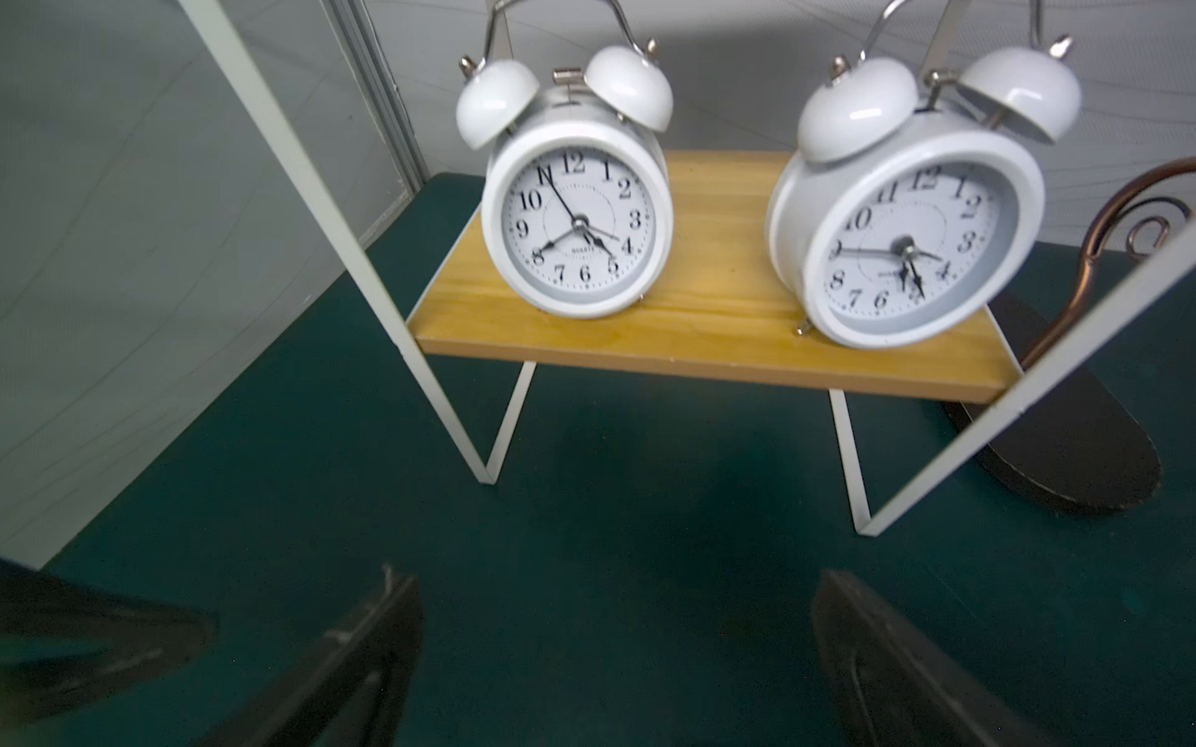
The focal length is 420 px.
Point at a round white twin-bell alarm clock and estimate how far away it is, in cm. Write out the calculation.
Position in the image: (575, 198)
Edge pixels: (490, 159), (663, 158)
Apparent size = sqrt((663 - 490)^2 + (159 - 158)^2) = 173 px
Actual size: about 6.9 cm
Depth = focal length * actual size / apparent size = 420 * 6.9 / 173 = 16.8 cm
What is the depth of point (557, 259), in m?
0.192
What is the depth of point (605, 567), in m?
0.305
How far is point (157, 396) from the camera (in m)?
0.405
